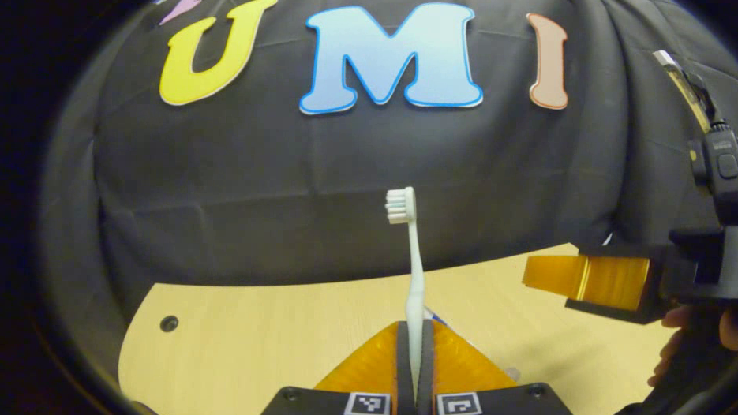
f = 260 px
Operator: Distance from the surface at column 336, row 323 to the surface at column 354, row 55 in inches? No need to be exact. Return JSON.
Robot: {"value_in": 26}
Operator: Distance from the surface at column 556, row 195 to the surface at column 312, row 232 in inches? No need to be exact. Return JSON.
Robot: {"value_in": 31}
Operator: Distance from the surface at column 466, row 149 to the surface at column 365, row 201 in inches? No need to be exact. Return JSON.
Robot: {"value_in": 12}
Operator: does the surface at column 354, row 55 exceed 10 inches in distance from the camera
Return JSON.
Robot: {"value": true}
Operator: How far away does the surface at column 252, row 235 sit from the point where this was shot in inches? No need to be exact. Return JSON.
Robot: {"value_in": 25}
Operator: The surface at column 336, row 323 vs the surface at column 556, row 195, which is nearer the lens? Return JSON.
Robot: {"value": "surface at column 336, row 323"}
